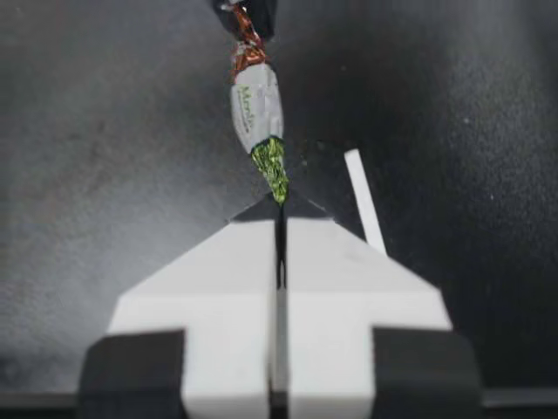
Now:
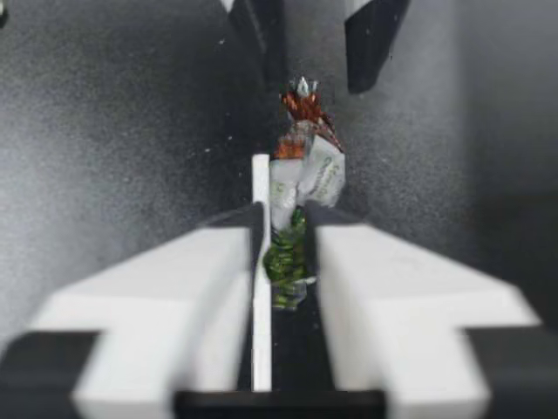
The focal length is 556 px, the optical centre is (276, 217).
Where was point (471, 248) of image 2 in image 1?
out of view
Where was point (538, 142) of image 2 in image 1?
out of view
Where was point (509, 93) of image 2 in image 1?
out of view
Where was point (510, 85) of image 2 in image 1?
out of view
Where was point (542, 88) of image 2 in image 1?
out of view
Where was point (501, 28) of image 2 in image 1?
out of view
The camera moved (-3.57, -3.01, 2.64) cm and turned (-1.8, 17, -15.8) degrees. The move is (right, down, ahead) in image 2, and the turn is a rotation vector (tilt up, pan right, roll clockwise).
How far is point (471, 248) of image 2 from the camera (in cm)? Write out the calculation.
Same point in image 1: out of view, so can't triangulate
Depth by eye ≈ 31.7 cm
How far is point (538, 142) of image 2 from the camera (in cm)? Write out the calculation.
Same point in image 1: out of view, so can't triangulate
Depth by eye ≈ 33.9 cm
